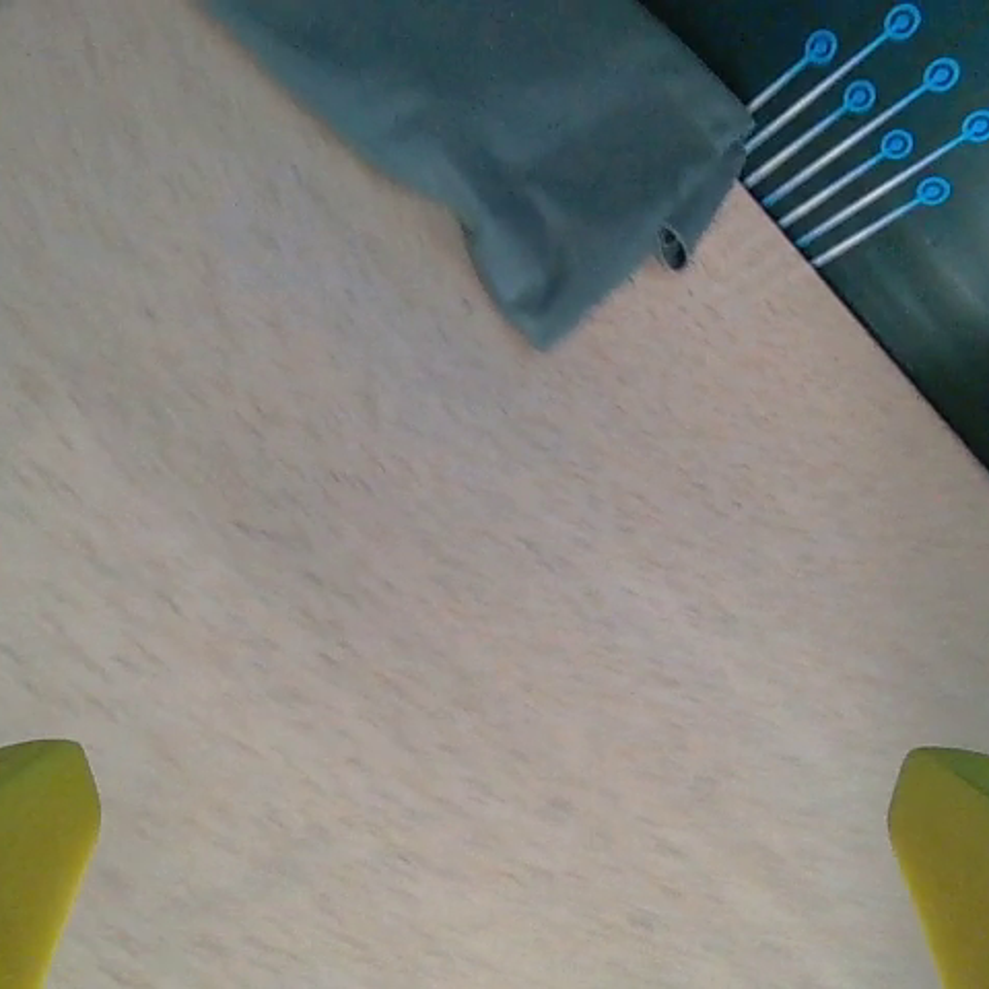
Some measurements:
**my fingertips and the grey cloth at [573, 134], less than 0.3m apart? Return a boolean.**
false

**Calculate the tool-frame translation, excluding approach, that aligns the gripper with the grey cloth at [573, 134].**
right 0.040m, then up 0.050m

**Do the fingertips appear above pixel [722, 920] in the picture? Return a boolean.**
true

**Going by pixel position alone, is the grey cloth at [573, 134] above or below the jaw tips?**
above

